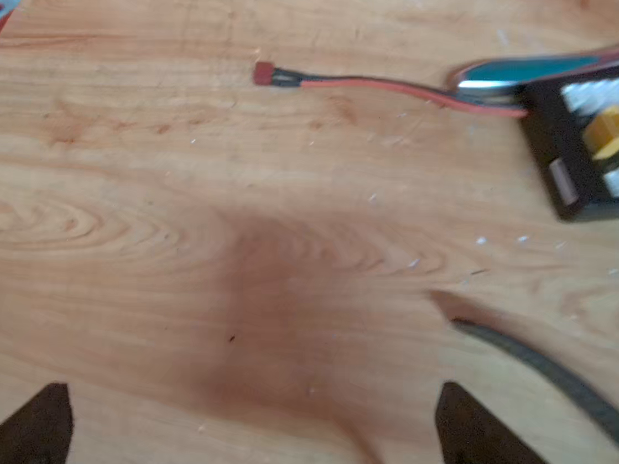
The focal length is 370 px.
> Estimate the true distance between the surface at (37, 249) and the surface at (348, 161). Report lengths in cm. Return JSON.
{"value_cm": 18.9}
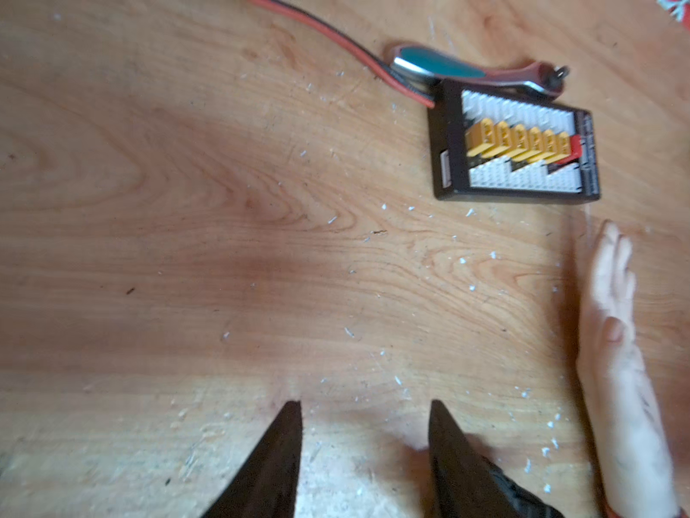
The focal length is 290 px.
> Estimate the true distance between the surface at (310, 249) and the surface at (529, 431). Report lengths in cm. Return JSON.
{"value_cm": 19.0}
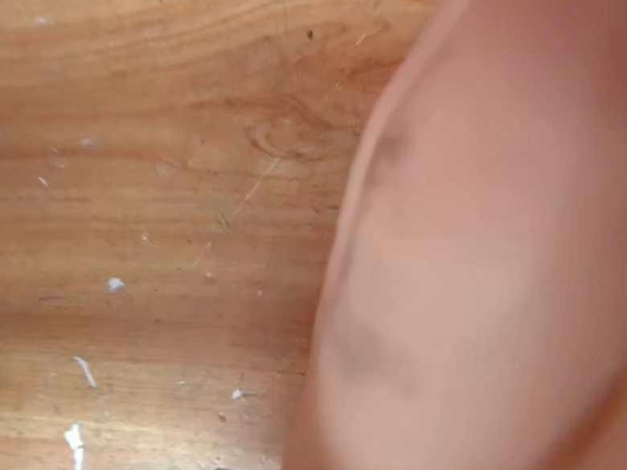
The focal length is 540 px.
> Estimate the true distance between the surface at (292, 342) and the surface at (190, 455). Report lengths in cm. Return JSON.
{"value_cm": 4.4}
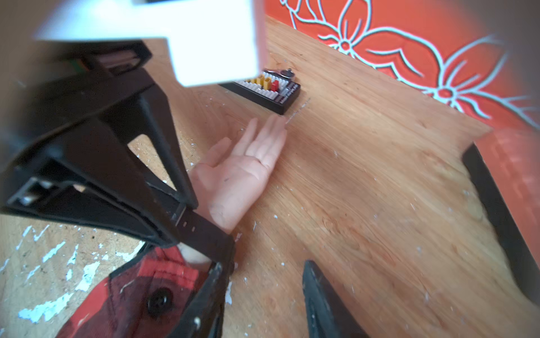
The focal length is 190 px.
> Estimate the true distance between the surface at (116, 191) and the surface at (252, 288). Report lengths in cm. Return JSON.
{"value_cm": 15.0}
